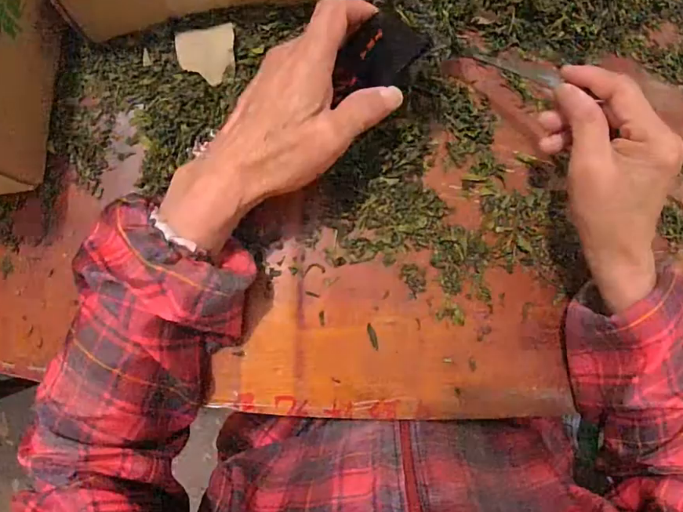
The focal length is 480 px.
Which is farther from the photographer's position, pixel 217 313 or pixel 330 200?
pixel 330 200

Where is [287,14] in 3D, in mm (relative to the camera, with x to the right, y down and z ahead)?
(-43, -181, 329)

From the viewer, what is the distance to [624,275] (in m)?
0.26

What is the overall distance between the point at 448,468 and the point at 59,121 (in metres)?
0.39

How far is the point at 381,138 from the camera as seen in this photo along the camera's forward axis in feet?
1.08

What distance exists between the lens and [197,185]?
0.26m

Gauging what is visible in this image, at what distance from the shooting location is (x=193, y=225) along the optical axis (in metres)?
0.26

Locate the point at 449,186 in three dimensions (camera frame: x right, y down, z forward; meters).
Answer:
(0.080, -0.052, 0.346)

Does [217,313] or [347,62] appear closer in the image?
[217,313]

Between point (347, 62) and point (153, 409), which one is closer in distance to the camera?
point (153, 409)

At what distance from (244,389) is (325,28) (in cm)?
24.8

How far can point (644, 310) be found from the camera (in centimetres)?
25.5

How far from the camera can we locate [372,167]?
0.33m

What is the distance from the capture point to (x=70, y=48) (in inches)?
12.72

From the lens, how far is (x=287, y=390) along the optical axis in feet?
1.09

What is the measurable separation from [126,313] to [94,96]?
187mm

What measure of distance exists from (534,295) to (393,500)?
184 millimetres

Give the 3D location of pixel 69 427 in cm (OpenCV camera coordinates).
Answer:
(-16.9, 10.5, 24.8)

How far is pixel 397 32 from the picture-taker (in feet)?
1.04

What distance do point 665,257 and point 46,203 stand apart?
519mm

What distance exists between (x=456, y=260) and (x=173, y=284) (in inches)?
7.81
